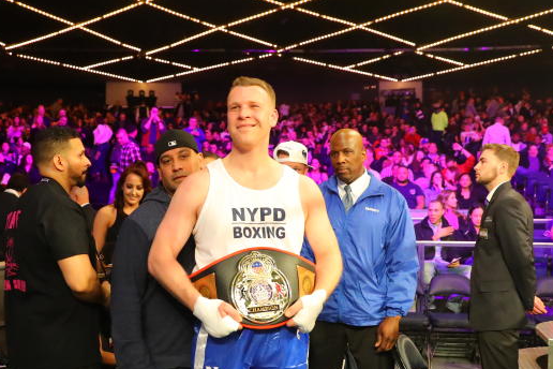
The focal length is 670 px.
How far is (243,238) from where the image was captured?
2381mm

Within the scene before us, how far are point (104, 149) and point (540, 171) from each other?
8.47 m

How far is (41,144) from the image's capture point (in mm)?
2887

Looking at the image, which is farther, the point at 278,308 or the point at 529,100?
the point at 529,100

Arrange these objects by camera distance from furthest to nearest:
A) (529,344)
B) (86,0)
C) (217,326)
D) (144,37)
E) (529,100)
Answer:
(529,100)
(144,37)
(86,0)
(529,344)
(217,326)

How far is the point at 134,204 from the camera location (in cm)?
460

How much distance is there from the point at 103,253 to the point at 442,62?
1569 cm

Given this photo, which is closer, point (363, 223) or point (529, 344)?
point (363, 223)

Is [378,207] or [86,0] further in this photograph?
[86,0]

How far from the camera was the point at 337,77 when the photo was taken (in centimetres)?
2172

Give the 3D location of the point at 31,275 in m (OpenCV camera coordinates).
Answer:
(-1.05, 0.39, 2.75)

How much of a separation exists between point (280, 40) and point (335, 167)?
13.0 metres

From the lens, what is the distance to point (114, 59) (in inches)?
737

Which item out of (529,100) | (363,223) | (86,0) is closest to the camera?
(363,223)

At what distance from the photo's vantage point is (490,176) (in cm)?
411

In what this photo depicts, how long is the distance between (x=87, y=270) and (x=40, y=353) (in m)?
0.41

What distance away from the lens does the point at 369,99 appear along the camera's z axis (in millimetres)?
21715

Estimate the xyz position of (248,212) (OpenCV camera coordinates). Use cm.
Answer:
(-10, 10, 240)

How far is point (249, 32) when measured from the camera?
15.9 m

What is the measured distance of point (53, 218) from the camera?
2.70 meters

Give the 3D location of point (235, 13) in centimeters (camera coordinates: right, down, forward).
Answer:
(-90, -362, 1428)

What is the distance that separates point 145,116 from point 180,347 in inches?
632

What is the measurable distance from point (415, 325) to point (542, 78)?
16.2 m
